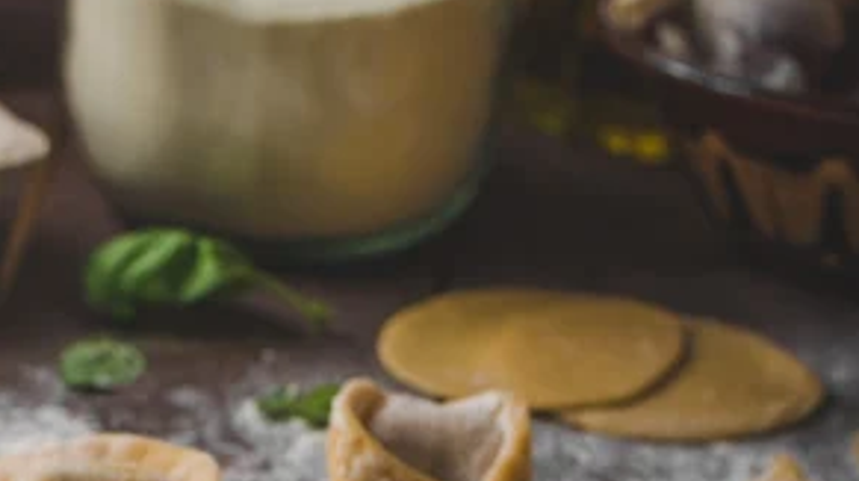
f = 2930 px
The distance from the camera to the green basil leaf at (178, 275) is 64.7 centimeters.
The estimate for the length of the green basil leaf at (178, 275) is 5.4 centimeters.
